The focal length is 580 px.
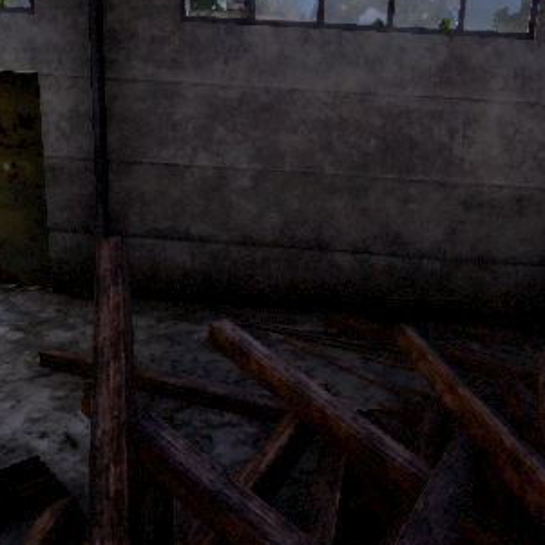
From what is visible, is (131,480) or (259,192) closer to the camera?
(131,480)

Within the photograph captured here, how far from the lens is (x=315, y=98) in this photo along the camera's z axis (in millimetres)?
9324

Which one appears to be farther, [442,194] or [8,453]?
[442,194]

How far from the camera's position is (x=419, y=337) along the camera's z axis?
21.3 feet

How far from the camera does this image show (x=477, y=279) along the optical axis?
983 centimetres

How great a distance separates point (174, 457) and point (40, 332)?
6.04m

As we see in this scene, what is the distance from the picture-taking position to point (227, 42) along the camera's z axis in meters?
9.27

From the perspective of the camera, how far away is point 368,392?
7743mm

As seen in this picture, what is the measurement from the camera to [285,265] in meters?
10.2

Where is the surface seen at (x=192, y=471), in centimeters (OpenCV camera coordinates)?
(-51, 130, 392)

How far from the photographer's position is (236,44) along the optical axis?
30.4 ft

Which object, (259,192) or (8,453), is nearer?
(8,453)

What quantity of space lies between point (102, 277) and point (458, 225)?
642 centimetres

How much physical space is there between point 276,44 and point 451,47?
2784 mm

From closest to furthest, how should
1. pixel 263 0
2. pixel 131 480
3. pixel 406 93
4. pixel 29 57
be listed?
pixel 131 480 < pixel 406 93 < pixel 29 57 < pixel 263 0

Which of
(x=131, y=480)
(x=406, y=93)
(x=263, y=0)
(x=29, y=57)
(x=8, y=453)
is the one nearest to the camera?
(x=131, y=480)

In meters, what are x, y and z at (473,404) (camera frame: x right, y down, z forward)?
(1.63, 1.06, 4.61)

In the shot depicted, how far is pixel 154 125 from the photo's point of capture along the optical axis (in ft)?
32.3

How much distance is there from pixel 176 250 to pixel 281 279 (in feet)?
6.35

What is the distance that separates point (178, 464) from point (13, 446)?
333 centimetres

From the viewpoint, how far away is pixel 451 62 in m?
8.87

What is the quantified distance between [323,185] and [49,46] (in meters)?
5.05

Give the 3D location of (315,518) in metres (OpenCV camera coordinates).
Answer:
(0.32, 1.71, 4.11)
